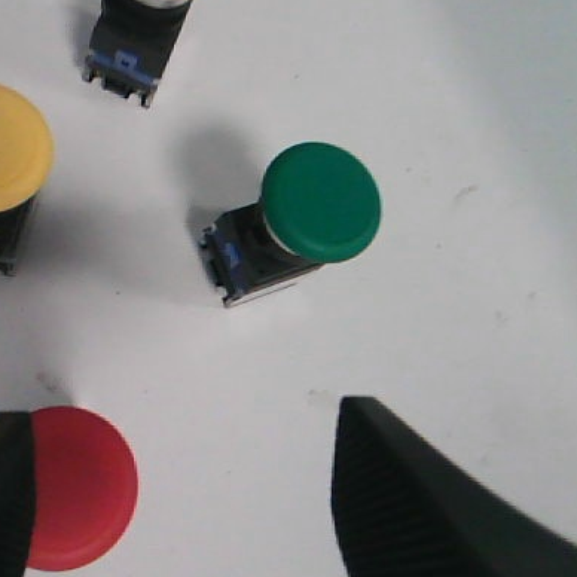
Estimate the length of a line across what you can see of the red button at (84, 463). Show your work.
Actual span ≈ 4.0 cm
Endpoints: (82, 565), (86, 409)
Apparent span = √((86 - 82)² + (565 - 409)²) = 156 px
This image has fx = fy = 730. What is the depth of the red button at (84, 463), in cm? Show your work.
Distance = focal length × actual span / apparent span = 730 × 4.0 / 156 = 18.7 cm
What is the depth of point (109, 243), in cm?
28.5
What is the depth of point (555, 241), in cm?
33.4
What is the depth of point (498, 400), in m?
0.307
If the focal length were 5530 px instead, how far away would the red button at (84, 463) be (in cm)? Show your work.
Distance = focal length × actual span / apparent span = 5530 × 4.0 / 156 = 141.8 cm
